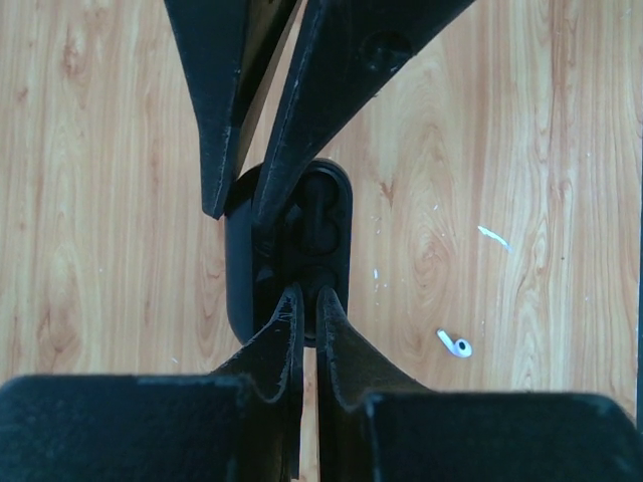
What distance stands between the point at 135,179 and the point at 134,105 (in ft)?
0.256

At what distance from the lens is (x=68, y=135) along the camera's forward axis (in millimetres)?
469

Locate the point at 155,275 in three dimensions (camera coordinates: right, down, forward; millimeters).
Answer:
(-170, 36, 441)

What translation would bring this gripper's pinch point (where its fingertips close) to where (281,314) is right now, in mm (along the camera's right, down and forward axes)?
(-7, 1, -35)

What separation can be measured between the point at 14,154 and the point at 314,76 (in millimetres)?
537

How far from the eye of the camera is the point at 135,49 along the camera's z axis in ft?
1.495

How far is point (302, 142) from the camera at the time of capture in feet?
0.315

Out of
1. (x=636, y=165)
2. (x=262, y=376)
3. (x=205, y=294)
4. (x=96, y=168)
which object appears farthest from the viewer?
(x=96, y=168)

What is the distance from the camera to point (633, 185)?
353 millimetres

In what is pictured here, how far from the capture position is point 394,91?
1.301 ft

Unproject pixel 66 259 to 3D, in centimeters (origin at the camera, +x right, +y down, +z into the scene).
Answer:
(-27.6, 2.0, 46.4)

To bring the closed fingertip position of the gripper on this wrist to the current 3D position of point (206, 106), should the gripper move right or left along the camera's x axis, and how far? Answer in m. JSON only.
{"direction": "left", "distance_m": 0.021}

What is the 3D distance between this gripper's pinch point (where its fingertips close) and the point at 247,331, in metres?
0.025

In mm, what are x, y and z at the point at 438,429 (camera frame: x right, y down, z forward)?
(9, 14, 33)

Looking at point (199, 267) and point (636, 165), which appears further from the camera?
point (199, 267)

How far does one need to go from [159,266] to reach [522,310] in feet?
1.131

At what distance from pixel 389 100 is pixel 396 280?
0.163m

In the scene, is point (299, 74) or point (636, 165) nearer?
point (299, 74)

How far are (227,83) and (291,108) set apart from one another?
0.044ft

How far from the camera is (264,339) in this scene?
9.6cm

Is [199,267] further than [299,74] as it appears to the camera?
Yes

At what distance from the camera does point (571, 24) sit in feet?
1.206

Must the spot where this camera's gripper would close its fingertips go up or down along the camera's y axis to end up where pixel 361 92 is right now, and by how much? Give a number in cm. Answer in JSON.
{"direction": "up", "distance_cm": 4.6}

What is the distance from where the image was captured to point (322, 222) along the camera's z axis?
13.8 centimetres

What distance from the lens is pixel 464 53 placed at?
38.5 cm

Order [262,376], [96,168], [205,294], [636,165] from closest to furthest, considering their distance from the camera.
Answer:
[262,376]
[636,165]
[205,294]
[96,168]

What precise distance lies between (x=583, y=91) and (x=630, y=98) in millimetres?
36
